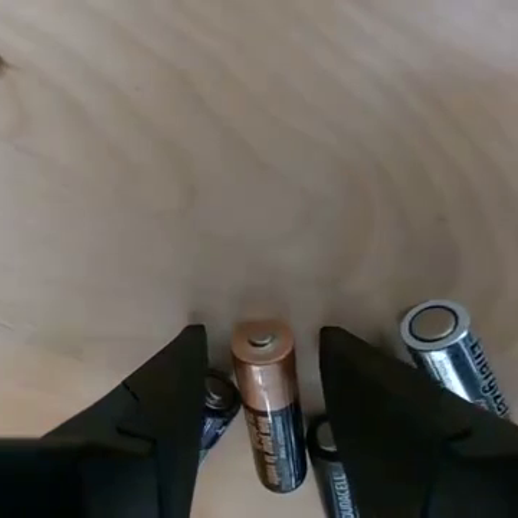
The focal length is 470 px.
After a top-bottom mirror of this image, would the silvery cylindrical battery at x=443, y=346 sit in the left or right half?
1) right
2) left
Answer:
1
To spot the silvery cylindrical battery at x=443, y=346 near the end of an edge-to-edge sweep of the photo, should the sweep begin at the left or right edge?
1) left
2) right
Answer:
1
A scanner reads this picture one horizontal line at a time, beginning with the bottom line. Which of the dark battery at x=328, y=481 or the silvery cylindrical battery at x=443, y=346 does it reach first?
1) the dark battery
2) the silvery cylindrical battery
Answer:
1
